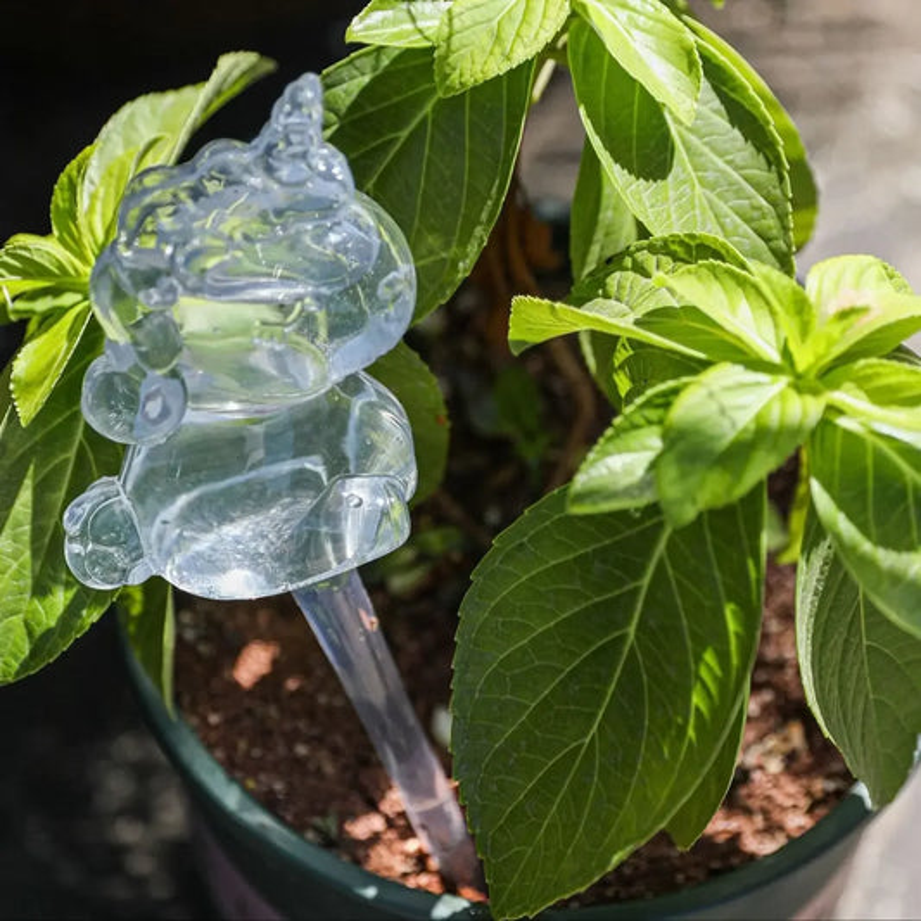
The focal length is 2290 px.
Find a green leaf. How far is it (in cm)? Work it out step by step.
Pixel: (598, 685)
Opposite edges: (495, 913), (757, 491)
Span in the image = √((757 − 495)² + (913 − 491)²) = 497 px
Real span ≈ 11.7 cm
Depth = focal length × real span ÷ span in the image = 2290 × 11.7 ÷ 497 = 53.9 cm
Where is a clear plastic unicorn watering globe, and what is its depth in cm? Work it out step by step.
Pixel: (265, 413)
Opposite edges: (209, 144), (451, 876)
Span in the image = √((451 − 209)² + (876 − 144)²) = 771 px
Real span ≈ 16.4 cm
Depth = focal length × real span ÷ span in the image = 2290 × 16.4 ÷ 771 = 48.7 cm
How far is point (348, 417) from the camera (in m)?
0.513
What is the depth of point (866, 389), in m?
0.513
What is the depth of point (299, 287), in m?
0.474
